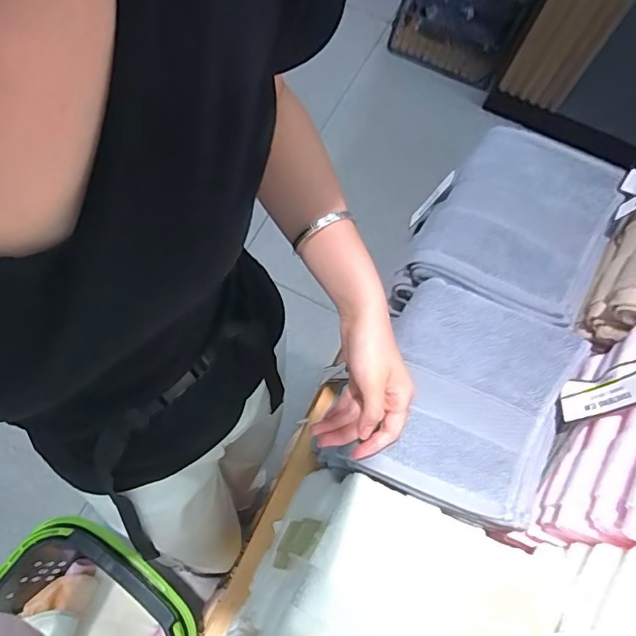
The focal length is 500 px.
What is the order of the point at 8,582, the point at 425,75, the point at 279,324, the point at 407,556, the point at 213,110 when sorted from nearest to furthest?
the point at 213,110 → the point at 407,556 → the point at 279,324 → the point at 8,582 → the point at 425,75

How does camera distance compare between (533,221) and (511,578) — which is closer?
(511,578)

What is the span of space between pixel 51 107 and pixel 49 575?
1.064 metres

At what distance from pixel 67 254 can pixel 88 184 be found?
0.033 metres

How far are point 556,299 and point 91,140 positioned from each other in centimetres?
49.5

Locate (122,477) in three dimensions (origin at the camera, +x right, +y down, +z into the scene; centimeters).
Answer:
(-18.9, 15.5, 44.4)

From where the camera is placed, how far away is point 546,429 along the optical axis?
1.663 feet

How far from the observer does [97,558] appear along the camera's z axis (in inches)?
31.79

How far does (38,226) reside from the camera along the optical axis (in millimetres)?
208

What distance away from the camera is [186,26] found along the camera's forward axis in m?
0.210

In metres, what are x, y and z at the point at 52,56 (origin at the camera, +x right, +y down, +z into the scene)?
(-0.094, -0.089, 0.180)

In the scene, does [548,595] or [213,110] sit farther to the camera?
[548,595]

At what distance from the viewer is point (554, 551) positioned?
1.528ft

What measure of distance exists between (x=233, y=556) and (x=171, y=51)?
0.827 m

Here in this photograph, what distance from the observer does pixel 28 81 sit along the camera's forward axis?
0.177 meters

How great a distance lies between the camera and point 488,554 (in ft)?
1.496

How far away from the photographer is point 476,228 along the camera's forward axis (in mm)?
591

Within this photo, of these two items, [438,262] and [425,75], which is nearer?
[438,262]

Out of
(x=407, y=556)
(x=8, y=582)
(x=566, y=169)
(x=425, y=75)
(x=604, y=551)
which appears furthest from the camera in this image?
(x=425, y=75)

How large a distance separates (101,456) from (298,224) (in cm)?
27.7

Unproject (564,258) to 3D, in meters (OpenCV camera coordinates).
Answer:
(0.248, -0.052, 0.586)

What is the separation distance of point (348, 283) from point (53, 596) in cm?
99.2

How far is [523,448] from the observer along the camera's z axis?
1.603 feet
